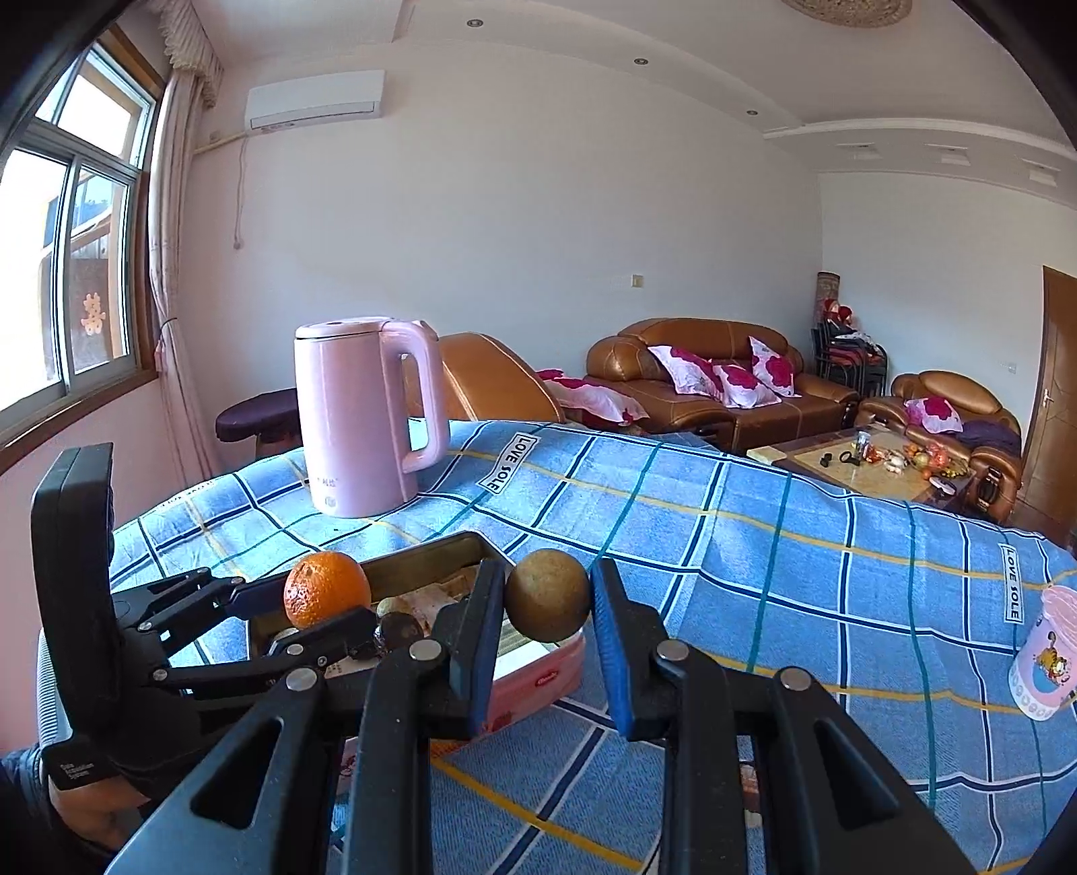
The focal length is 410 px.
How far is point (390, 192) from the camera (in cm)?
180.6
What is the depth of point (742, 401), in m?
2.248
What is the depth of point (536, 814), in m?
0.155
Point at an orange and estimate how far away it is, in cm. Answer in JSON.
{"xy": [327, 589], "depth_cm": 16.7}
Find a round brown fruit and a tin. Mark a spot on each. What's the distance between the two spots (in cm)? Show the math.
Round brown fruit: at (547, 594), depth ≈ 11.0 cm
Tin: at (431, 559), depth ≈ 32.3 cm
Difference across the image ≈ 10.1 cm
Depth difference = 32.3 - 11.0 = 21.3 cm
Distance = sqrt(difference across the image^2 + depth difference^2) = sqrt(10.1^2 + 21.3^2) = 23.6 cm
